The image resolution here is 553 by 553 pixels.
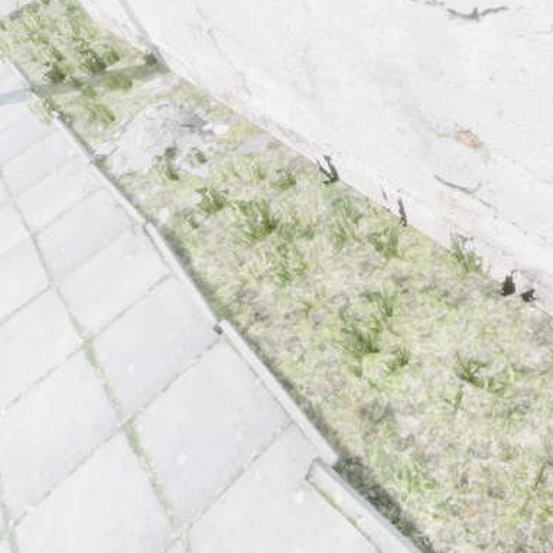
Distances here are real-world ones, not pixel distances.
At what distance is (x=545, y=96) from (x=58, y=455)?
14.0ft

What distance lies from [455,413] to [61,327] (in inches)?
148

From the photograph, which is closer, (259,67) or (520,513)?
(520,513)

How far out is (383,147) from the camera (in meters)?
3.36

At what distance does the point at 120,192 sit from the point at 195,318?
2115 millimetres

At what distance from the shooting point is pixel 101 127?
6.81 metres

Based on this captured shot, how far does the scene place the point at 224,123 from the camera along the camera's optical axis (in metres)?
5.82

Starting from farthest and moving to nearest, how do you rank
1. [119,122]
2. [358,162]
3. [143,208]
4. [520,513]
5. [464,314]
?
[119,122], [143,208], [358,162], [464,314], [520,513]

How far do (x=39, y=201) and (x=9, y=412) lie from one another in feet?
9.26

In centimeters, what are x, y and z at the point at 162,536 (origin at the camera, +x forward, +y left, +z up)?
(350, 72, -169)

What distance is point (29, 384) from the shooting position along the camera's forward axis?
468 centimetres

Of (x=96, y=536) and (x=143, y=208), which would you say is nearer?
(x=96, y=536)

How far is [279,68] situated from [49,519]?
12.7 ft

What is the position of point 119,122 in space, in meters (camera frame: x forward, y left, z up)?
(6.75, 2.21, 2.25)

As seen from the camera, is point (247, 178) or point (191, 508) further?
point (247, 178)

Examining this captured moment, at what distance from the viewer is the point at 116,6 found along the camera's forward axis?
6.99 metres

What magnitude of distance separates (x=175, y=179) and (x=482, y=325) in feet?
12.5

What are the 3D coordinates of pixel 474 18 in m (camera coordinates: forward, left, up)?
(1.80, -0.87, 1.14)

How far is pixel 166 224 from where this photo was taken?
5186 millimetres

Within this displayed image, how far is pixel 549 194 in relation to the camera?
2.24m

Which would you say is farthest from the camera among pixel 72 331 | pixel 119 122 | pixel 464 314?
pixel 119 122

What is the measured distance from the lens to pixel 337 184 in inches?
181

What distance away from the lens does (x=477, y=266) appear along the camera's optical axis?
3.42 metres
